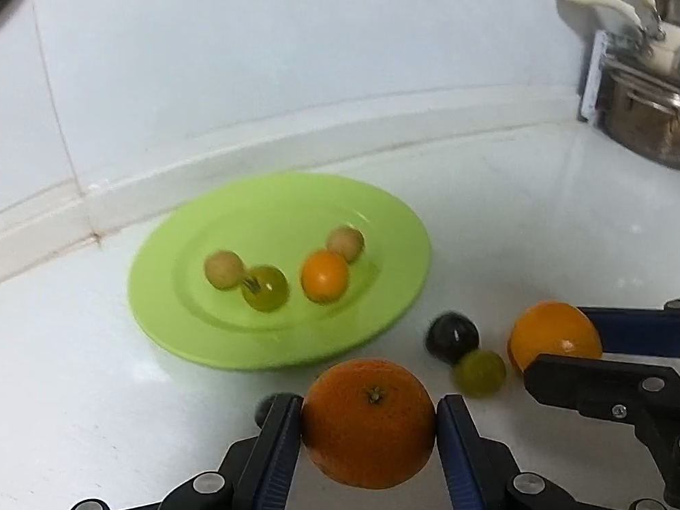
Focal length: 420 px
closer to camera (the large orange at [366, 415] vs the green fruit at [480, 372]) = large orange
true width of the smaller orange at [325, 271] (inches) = 1
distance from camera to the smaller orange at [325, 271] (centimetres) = 25
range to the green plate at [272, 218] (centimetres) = 33
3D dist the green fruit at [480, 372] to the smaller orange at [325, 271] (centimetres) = 11
